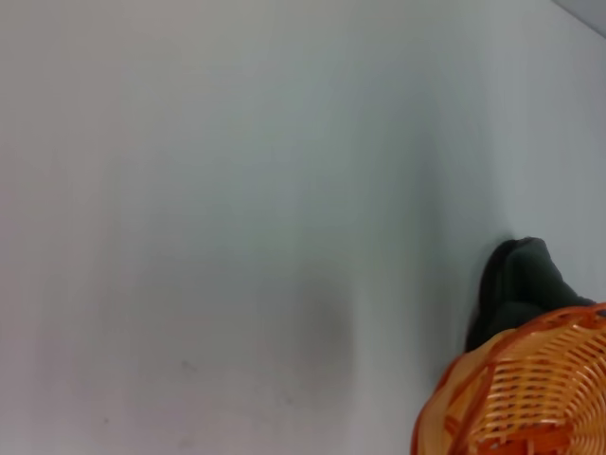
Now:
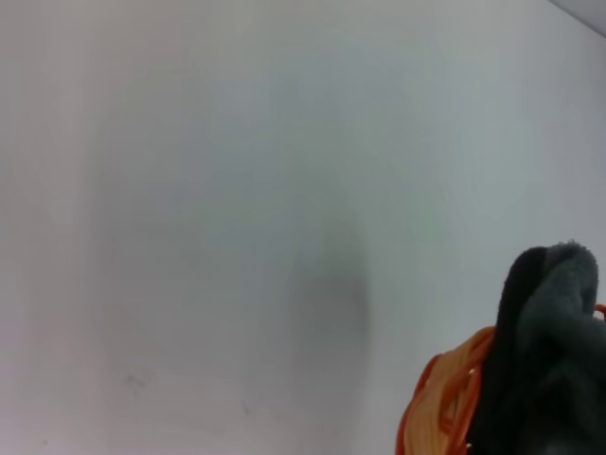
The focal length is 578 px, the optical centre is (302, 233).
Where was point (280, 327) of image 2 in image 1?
[312, 316]
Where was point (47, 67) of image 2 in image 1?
[107, 62]
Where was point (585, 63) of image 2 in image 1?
[601, 74]
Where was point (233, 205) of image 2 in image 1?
[271, 197]
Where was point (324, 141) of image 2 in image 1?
[355, 140]
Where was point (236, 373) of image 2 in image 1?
[271, 358]
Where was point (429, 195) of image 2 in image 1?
[452, 196]
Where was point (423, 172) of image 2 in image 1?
[447, 174]
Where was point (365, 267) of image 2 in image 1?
[392, 262]
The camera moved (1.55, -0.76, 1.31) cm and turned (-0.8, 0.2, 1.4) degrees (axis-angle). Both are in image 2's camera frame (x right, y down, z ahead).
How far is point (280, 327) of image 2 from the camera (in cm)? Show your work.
Same point in image 1: (312, 316)
Lens distortion: small
Without the rotation = (312, 316) rotated by (0.8, -0.2, -1.4) degrees = (312, 308)
Parallax in x = 312 − 280 = 32 px
Pixels from centre = 312 − 302 = 10 px
Depth = (focal length × move right − pixels from centre × move ahead) / parallax = (578 × 1.55 − 10 × 1.31) / 32 = (895.9 − 13.1) / 32 = 882.8 / 32 = 27.6 cm
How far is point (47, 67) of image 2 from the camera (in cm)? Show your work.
Same point in image 1: (107, 62)
Lens distortion: small
Without the rotation = (107, 62) rotated by (0.8, -0.2, -1.4) degrees = (100, 58)
Parallax in x = 100 − 47 = 53 px
Pixels from centre = 100 − 302 = -202 px
Depth = (focal length × move right − pixels from centre × move ahead) / parallax = (578 × 1.55 − (-202) × 1.31) / 53 = (895.9 − (-264.62)) / 53 = 1160.52 / 53 = 21.9 cm
